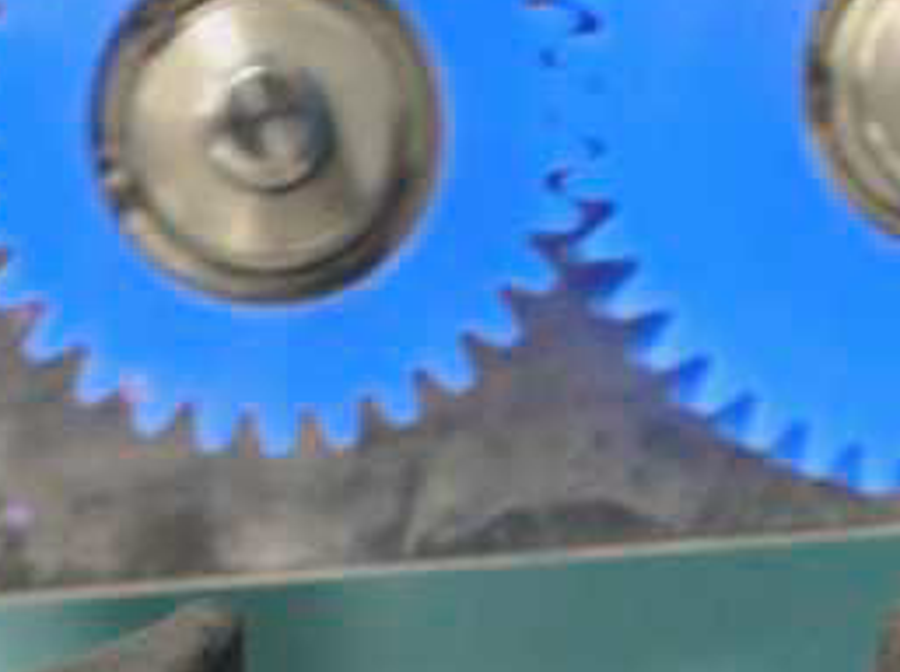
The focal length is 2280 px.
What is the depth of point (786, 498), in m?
0.272
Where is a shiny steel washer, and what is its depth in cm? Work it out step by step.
Location: (264, 89)
Endpoints: (96, 127), (439, 127)
Span in the image = 439 - 96 = 343 px
Physical span ≈ 3.4 cm
Distance from the camera = focal length × physical span / span in the image = 2280 × 3.4 / 343 = 22.6 cm
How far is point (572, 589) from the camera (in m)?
0.296
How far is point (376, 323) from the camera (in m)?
0.224
